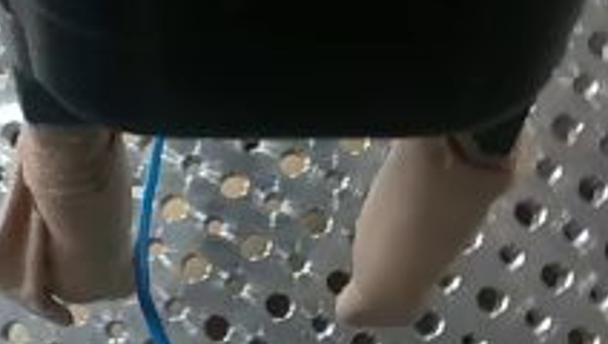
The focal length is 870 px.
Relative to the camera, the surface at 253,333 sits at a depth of 26.3 cm.
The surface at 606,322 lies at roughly 26.8 cm from the camera.
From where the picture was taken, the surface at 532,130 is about 27.8 cm away.
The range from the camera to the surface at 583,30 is 28.4 cm.
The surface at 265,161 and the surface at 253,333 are 5.3 cm apart.
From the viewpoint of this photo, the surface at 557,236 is 27.2 cm away.
